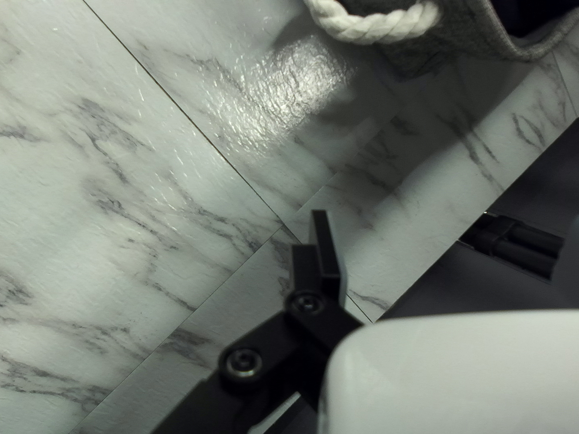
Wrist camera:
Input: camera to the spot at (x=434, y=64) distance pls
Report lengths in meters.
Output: 0.355
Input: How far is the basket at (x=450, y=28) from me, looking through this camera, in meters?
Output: 0.259
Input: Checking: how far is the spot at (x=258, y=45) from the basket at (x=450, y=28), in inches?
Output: 5.2
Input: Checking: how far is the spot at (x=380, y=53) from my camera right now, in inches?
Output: 13.9
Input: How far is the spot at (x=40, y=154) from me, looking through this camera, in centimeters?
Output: 27.6
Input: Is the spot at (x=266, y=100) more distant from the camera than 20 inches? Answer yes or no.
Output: no
